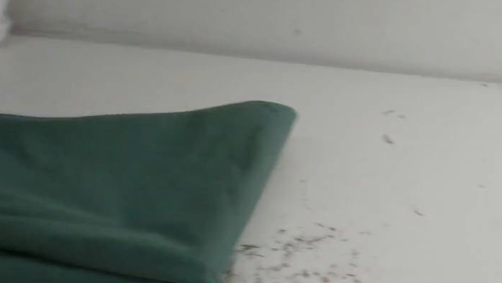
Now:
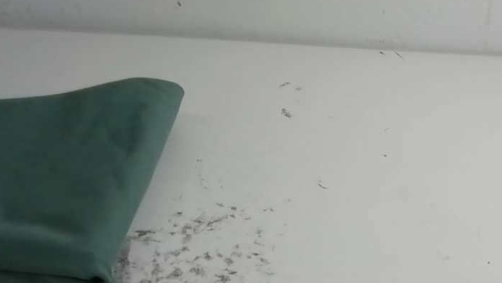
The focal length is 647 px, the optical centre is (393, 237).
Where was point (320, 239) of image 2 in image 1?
[413, 266]
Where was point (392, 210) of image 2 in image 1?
[487, 242]
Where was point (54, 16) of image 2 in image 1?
[183, 39]
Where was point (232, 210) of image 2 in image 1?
[331, 231]
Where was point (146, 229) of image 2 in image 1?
[251, 244]
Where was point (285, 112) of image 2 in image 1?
[387, 139]
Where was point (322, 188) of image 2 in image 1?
[419, 215]
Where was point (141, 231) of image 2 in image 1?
[246, 245]
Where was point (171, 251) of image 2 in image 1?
[273, 266]
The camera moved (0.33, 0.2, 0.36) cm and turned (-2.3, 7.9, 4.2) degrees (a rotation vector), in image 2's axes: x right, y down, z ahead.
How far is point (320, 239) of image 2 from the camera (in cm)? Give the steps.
Same point in image 1: (413, 266)
Lens distortion: small
With the camera's turn undone = (413, 266) rotated by (2.3, -7.9, -4.2) degrees = (325, 242)
Shift in x = 325 - 320 = 5 px, too small to triangulate
Depth by eye: about 41.6 cm
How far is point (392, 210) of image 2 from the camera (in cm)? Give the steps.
Same point in image 1: (487, 242)
Lens distortion: small
With the camera's turn undone = (487, 242) rotated by (2.3, -7.9, -4.2) degrees = (396, 213)
Shift in x = 396 - 392 = 4 px, too small to triangulate
Depth by eye: about 45.1 cm
